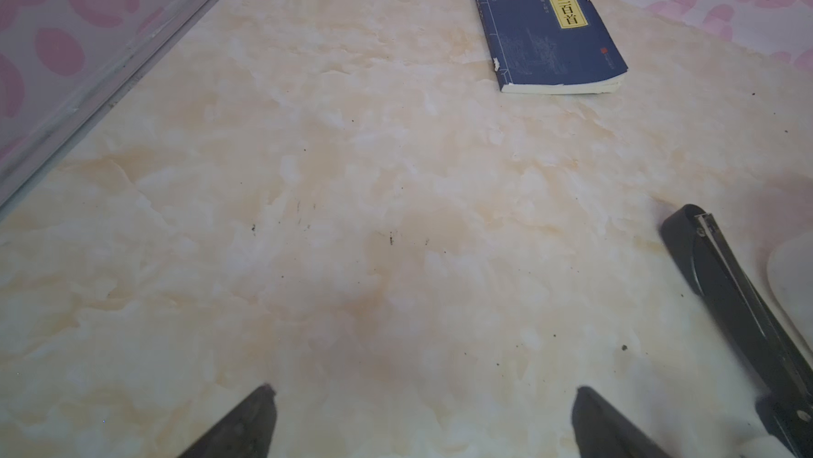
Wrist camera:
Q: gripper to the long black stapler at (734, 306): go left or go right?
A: Measured against the claw, the long black stapler at (734, 306) lies right.
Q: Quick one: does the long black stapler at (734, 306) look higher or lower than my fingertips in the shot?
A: In the shot, the long black stapler at (734, 306) appears higher than the fingertips.
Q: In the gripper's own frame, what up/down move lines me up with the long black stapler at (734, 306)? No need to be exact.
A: The TCP, moving up or down in the end effector's frame to center on the long black stapler at (734, 306), needs to go 6 cm down.
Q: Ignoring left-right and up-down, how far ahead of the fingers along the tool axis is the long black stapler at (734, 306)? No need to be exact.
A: The long black stapler at (734, 306) lies ahead of the gripper tips, along the gripper axis, by 11 cm.
